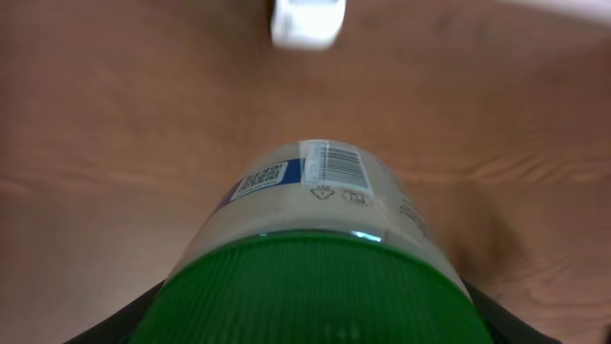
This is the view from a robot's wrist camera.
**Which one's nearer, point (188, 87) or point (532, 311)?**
It's point (188, 87).

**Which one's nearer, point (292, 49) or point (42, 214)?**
It's point (42, 214).

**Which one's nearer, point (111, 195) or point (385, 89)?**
It's point (111, 195).

